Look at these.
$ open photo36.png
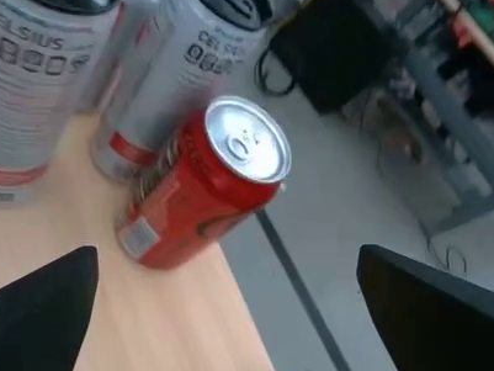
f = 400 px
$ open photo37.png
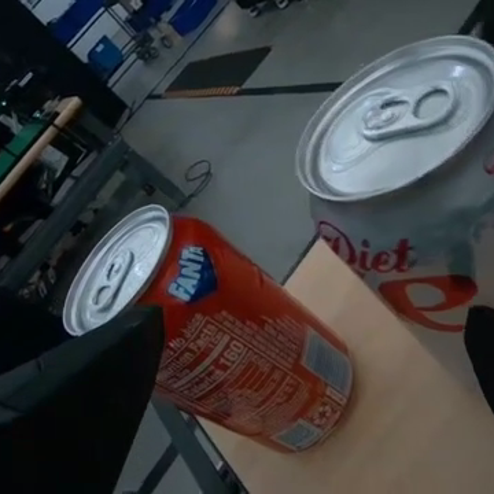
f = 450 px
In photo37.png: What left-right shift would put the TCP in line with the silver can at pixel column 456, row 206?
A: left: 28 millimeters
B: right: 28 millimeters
B
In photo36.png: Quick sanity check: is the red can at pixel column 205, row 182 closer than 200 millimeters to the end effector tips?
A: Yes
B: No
A
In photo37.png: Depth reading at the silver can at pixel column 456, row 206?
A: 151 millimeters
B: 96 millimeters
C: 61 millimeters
B
